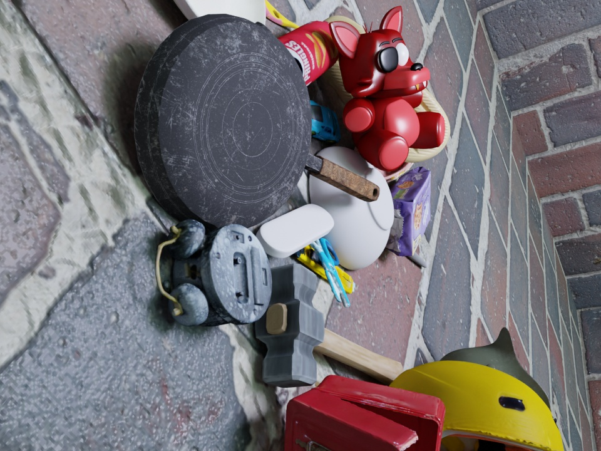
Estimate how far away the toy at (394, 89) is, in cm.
76.9
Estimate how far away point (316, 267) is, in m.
0.716
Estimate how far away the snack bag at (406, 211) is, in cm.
95.4
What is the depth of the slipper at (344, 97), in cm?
87.6
